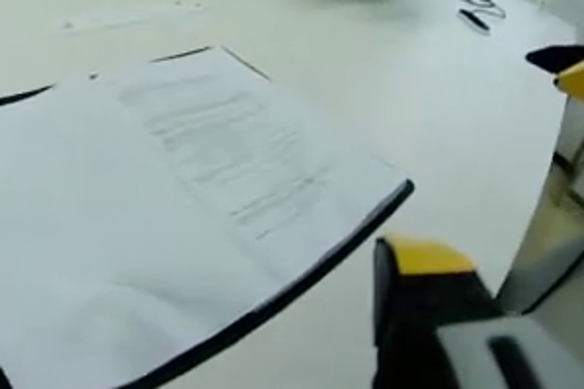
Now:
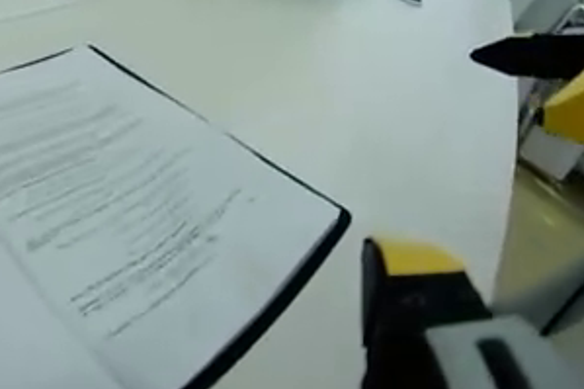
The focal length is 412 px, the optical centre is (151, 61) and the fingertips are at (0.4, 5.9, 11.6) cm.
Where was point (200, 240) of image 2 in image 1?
[314, 184]
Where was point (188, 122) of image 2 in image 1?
[299, 109]
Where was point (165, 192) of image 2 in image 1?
[286, 153]
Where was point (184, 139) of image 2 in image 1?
[297, 120]
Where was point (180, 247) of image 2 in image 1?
[300, 187]
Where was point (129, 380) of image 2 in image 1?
[270, 265]
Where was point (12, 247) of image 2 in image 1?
[184, 181]
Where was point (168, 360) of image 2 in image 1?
[294, 255]
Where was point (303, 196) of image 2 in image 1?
[381, 167]
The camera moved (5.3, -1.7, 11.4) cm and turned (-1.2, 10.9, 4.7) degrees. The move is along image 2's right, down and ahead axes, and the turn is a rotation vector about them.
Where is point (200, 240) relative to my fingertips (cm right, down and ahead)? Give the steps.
Match in image 1: (314, 184)
Lens distortion: large, but it mostly cancels out here
With the camera's turn undone = (314, 184) rotated by (1.2, -10.9, -4.7) degrees = (237, 158)
Disparity in y = 158 - 240 = -82 px
Pixels from centre = 158 - 61 = 97 px
Depth = (focal length · move down - pixels from centre · move ahead) / disparity = (412 · (-1.7) - 97 · 11.4) / (-82) = (-700.4 - 1105.8) / (-82) = -1806.2 / (-82) = 22.0 cm
Right of the camera ≈ 2.9 cm
Down from the camera ≈ 10.4 cm
Offset = (right, down, depth) - fingertips = (2.9, 10.4, 22.0) - (0.4, 5.9, 11.6) = (2.5, 4.5, 10.4) cm
Between the fingers? no
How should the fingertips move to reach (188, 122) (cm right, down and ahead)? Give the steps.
Match in image 1: (299, 109)
Lens distortion: too large to triangulate
Estimated depth ≈ 32.9 cm
Right of the camera = (x - centre x) · depth / focal length = (188 - 151) · 32.9 / 412 = 3.0 cm
Down from the camera = (y - centre y) · depth / focal length = (122 - 61) · 32.9 / 412 = 4.9 cm
Offset = (right, down, depth) - fingertips = (3.0, 4.9, 32.9) - (0.4, 5.9, 11.6) = (2.6, -1.0, 21.3) cm
Between the fingers? no
